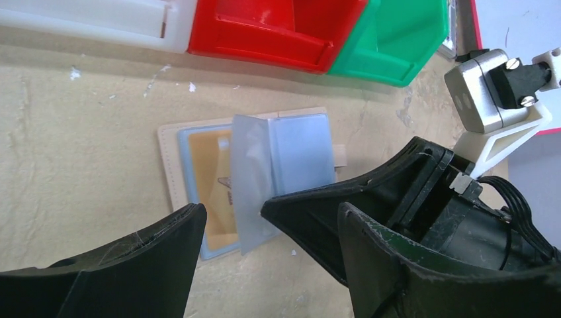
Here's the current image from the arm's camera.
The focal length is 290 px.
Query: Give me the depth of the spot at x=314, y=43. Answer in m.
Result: Roughly 0.220 m from the viewpoint.
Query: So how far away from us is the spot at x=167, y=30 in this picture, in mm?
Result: 166 mm from the camera.
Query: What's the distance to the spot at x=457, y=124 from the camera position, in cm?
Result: Around 44.3 cm.
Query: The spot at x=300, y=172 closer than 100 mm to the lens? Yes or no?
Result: No
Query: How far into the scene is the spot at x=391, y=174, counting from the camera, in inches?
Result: Depth: 6.4 in.
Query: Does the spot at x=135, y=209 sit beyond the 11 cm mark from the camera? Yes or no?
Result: Yes
